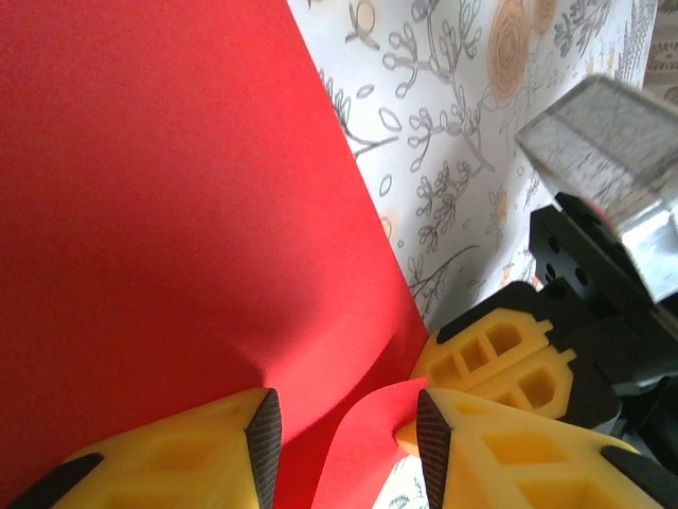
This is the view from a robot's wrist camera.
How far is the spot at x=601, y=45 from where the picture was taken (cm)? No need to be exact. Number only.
26
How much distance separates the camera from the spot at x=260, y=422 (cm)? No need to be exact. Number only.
8
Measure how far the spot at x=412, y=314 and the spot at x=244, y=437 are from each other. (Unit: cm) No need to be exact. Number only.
9
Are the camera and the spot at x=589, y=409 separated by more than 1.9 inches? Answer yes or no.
Yes
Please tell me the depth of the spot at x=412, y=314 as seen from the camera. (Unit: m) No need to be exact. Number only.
0.14
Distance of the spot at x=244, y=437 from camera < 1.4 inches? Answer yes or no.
No
